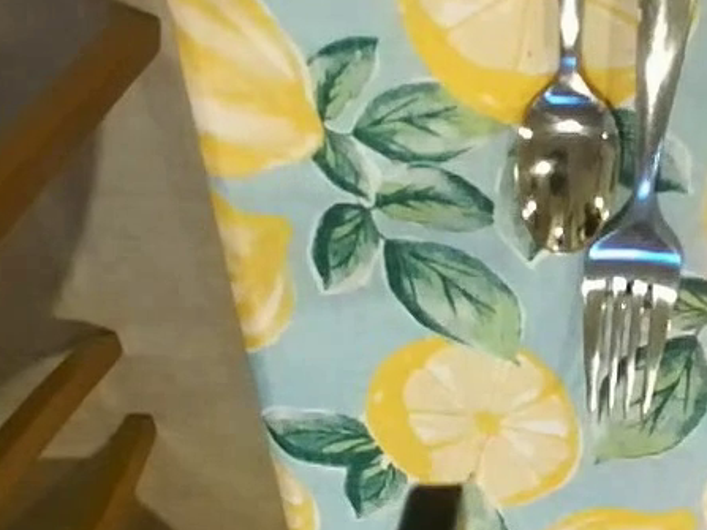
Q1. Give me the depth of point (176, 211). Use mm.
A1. 1341 mm.

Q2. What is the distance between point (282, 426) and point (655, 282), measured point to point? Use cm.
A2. 15.0 cm.

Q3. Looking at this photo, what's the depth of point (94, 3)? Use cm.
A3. 124.5 cm.

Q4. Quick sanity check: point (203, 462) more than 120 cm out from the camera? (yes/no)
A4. Yes.

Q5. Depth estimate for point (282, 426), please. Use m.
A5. 0.421 m.

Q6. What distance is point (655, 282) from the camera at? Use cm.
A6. 34.2 cm.

